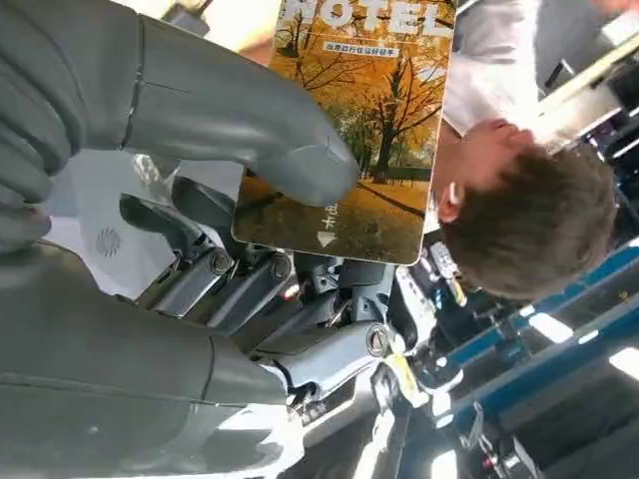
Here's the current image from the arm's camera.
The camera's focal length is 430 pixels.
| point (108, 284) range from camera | 1.39 m |
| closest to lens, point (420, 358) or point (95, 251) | Point (95, 251) |
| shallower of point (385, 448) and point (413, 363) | Point (413, 363) |
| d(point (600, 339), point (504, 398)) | 0.93 m |
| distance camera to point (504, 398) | 3.62 m |
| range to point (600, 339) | 3.38 m |
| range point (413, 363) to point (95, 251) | 1.45 m |
